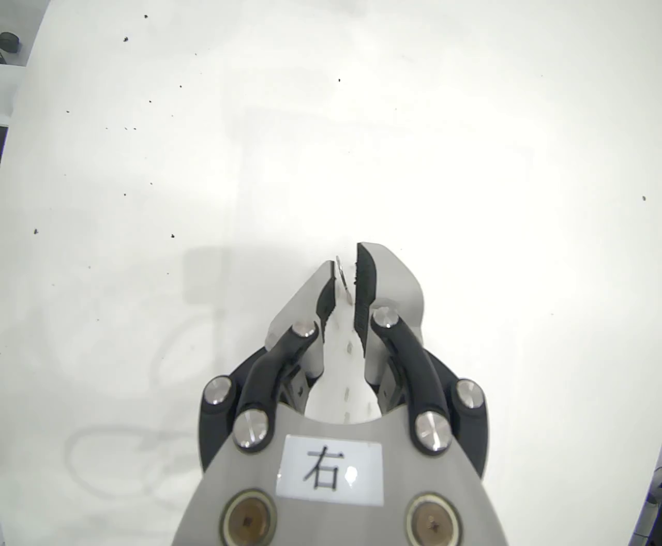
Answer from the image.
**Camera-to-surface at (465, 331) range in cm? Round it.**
16

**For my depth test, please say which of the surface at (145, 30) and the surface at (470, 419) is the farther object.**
surface at (145, 30)

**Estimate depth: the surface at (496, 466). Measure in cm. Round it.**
16

